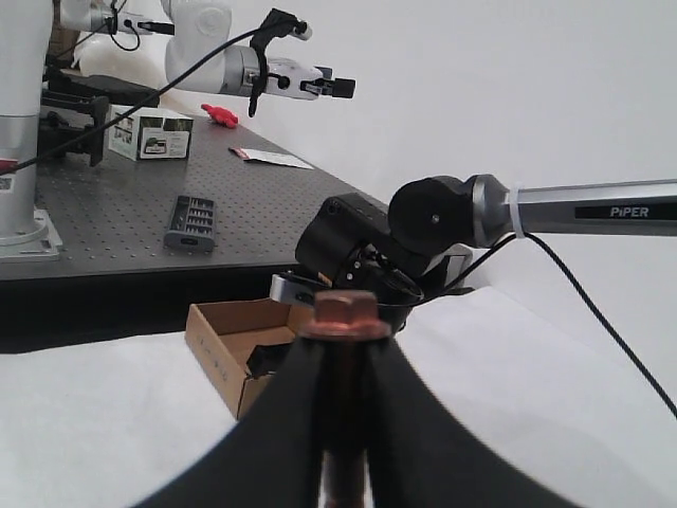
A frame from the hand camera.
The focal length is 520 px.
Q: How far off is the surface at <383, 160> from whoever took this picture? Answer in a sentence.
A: Its depth is about 123.0 cm.
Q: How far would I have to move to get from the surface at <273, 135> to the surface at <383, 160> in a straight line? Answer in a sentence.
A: My estimate is 52.1 cm.
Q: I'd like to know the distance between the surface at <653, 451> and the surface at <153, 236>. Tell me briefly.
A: Best guess: 68.9 cm.
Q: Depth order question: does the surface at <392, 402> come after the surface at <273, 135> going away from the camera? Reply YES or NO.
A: NO
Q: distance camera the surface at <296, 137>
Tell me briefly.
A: Approximately 151.8 cm.
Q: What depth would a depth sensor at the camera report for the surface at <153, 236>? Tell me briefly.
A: 73.5 cm or so.
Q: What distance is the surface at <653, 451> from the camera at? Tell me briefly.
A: 62.2 cm.
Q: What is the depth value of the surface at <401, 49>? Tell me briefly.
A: Roughly 115.9 cm from the viewpoint.
